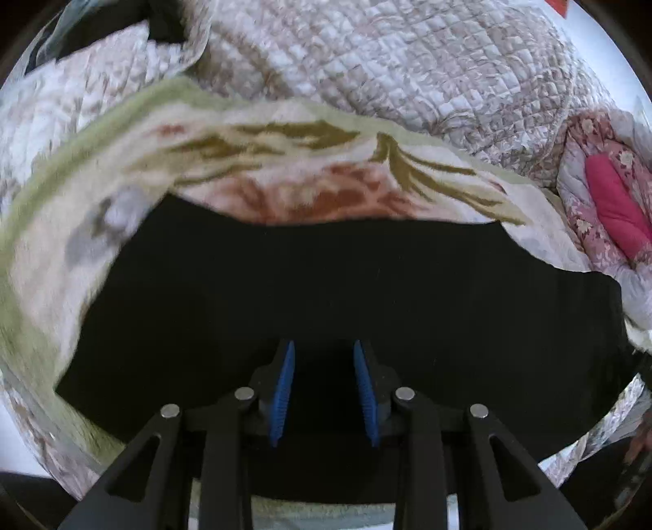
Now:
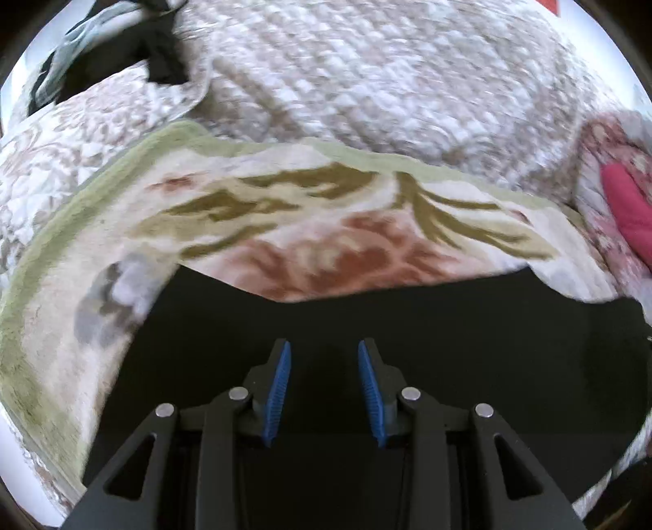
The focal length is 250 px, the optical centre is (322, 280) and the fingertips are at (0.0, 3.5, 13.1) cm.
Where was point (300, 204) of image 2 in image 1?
[286, 151]
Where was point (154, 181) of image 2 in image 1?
[149, 128]
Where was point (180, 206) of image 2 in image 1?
[173, 145]
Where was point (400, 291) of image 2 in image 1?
[371, 221]
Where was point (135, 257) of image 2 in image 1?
[129, 187]
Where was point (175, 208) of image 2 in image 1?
[168, 148]
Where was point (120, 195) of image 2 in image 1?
[116, 140]
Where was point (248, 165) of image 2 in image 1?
[239, 116]
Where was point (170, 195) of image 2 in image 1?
[163, 138]
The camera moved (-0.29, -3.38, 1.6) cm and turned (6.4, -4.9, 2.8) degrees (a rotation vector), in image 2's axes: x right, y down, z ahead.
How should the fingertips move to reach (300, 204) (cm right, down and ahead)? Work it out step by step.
Same point in image 1: (286, 151)
Lens distortion: too large to triangulate
Depth by eye ≈ 25.2 cm
Right of the camera ≈ -2.2 cm
Down from the camera ≈ -7.9 cm
From the fingertips = (right, down, depth) − fingertips = (-2.2, -7.9, 25.2) − (0.0, 3.5, 13.1) = (-2.2, -11.4, 12.1) cm
Between the fingers? no
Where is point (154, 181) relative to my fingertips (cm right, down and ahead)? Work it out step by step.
Same point in image 1: (149, 128)
Lens distortion: too large to triangulate
Depth by eye ≈ 23.1 cm
Right of the camera ≈ -20.0 cm
Down from the camera ≈ -11.7 cm
From the fingertips = (right, down, depth) − fingertips = (-20.0, -11.7, 23.1) − (0.0, 3.5, 13.1) = (-20.0, -15.2, 10.0) cm
Between the fingers? no
